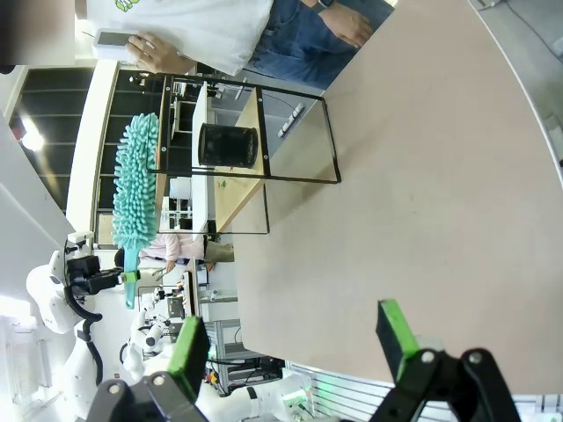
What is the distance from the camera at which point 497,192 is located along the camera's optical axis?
30.6 cm

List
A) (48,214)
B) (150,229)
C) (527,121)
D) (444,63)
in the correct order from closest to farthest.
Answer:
(527,121) → (444,63) → (150,229) → (48,214)

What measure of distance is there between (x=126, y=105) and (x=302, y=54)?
670.0 cm

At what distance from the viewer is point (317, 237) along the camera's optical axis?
69.4 cm

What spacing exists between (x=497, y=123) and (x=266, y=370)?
2.731 metres

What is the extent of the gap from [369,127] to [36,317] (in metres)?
3.755

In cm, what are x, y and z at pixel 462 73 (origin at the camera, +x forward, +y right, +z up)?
(33.8, 23.7, 18.9)

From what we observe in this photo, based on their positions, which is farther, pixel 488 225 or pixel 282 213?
pixel 282 213

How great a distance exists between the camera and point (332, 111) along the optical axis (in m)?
0.635

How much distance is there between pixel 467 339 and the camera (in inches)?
13.08

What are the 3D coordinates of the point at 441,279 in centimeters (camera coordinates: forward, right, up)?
(38.3, 21.4, -8.3)

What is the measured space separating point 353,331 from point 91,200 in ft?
20.249

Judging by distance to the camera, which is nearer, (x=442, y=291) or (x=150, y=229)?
(x=442, y=291)

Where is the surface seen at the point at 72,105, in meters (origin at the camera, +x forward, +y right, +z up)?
(5.345, -4.409, 2.348)

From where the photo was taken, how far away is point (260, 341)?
40.27 inches

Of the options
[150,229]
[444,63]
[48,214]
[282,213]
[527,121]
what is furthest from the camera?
[48,214]

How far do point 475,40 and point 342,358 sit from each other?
0.596 meters

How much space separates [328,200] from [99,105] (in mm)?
6811

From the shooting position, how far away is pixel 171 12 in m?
0.604

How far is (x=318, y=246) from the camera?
0.689m

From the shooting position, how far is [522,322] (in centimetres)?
26.2

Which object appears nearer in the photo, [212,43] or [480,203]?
[480,203]

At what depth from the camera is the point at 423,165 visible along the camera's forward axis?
16.33 inches
